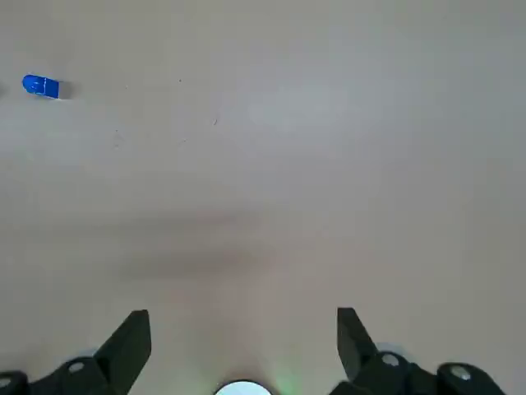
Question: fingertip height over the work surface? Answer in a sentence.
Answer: The drop is 48 centimetres.

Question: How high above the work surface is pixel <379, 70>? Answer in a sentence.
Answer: Its height is 0 centimetres.

